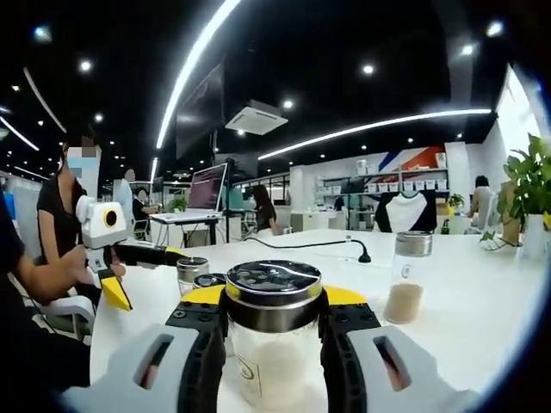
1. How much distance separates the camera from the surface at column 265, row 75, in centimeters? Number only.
233.6
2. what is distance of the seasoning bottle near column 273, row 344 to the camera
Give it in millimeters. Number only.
82
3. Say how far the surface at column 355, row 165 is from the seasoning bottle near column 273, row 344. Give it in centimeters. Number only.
578.2
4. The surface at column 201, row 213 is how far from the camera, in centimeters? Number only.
79.1
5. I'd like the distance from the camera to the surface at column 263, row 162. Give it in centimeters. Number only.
597.4
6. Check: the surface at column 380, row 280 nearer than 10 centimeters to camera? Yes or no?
No.
